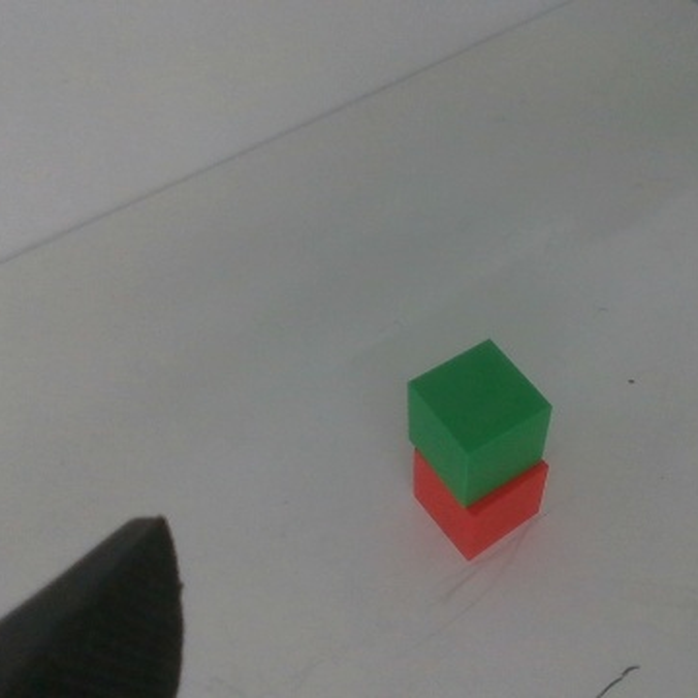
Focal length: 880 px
[INFO] the small matte bright-red cube at x=477, y=524 along-axis offset from fingertips (inches): 11.1
[INFO] the small matte green cube at x=477, y=410 approach depth from the jaw tips (inches): 10.5
[INFO] lateral gap from the gripper to the small matte green cube at x=477, y=410 (inches; count right as positive): 0.8
[INFO] hand lateral shift for the small matte bright-red cube at x=477, y=524 (inches; positive means right): 0.9
